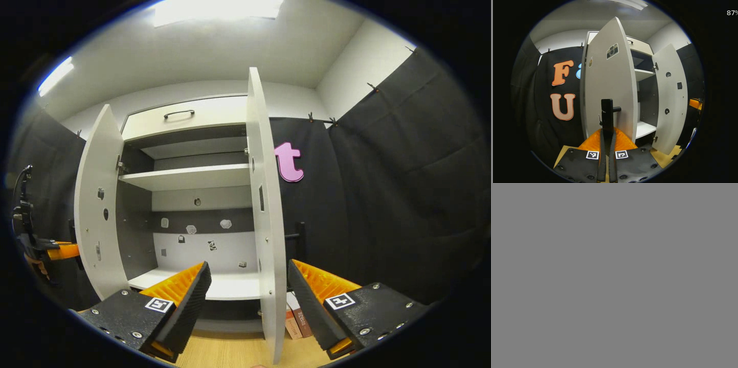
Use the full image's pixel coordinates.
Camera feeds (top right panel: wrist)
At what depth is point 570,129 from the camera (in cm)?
61.1

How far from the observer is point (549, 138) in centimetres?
55.3

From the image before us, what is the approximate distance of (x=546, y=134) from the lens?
54.2 centimetres

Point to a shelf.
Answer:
(643, 74)

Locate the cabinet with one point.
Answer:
[646,101]

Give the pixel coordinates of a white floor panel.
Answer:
(645, 128)

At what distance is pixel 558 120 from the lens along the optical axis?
58.9cm

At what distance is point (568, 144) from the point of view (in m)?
0.585

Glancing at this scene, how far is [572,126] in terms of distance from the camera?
61.5 centimetres
